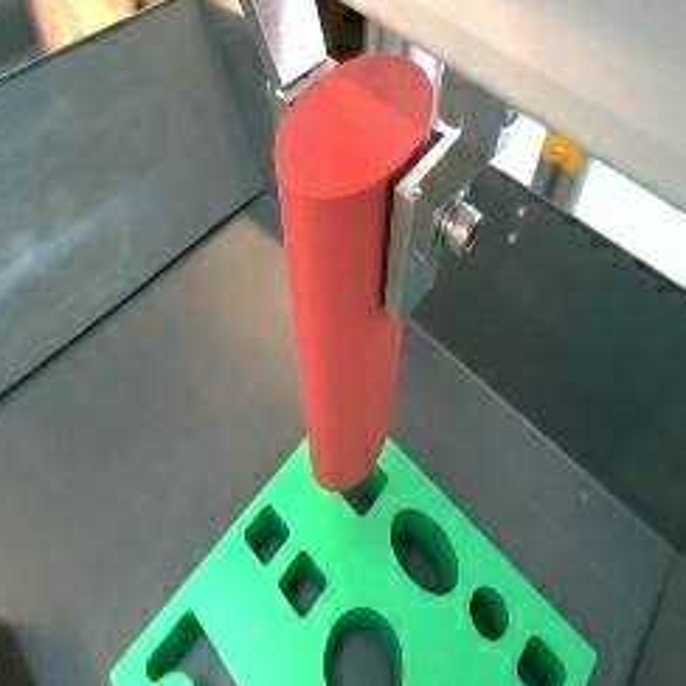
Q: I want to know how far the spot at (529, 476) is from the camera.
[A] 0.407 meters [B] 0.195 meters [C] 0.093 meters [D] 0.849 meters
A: A
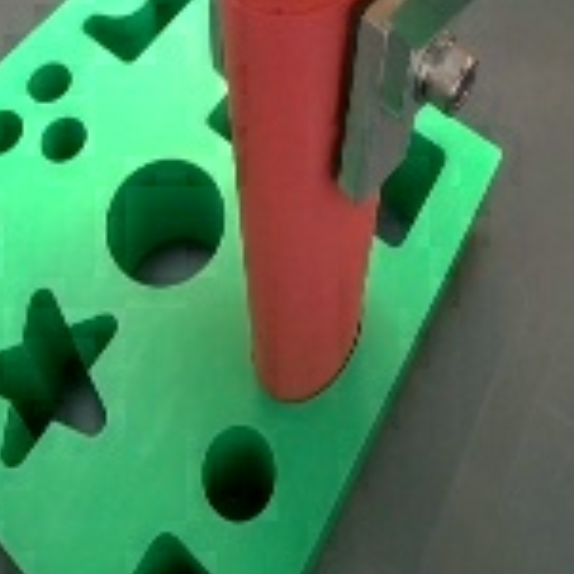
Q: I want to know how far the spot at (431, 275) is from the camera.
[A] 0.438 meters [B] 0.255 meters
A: B
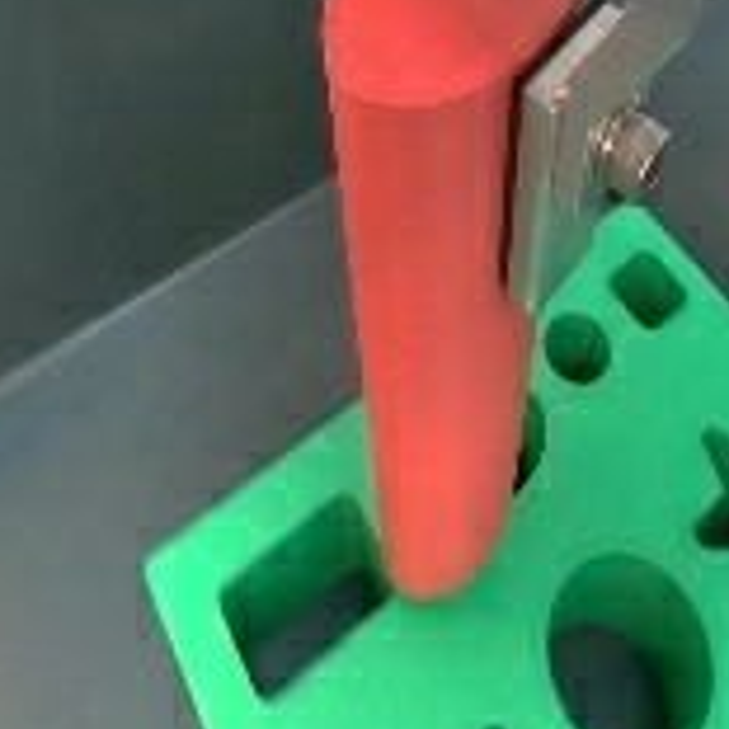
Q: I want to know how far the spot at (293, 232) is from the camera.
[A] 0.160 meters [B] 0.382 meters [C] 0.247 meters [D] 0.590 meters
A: B
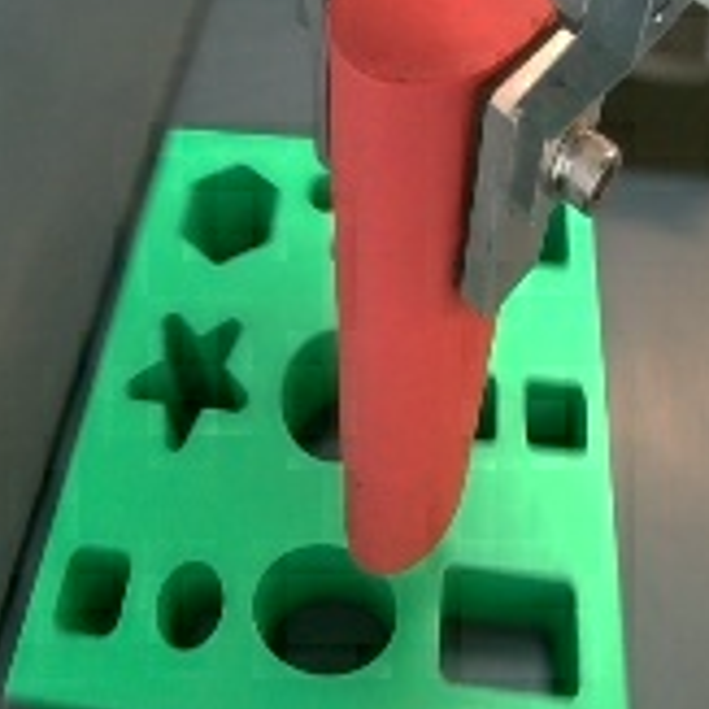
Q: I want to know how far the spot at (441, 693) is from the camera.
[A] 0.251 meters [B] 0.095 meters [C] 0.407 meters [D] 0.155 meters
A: A
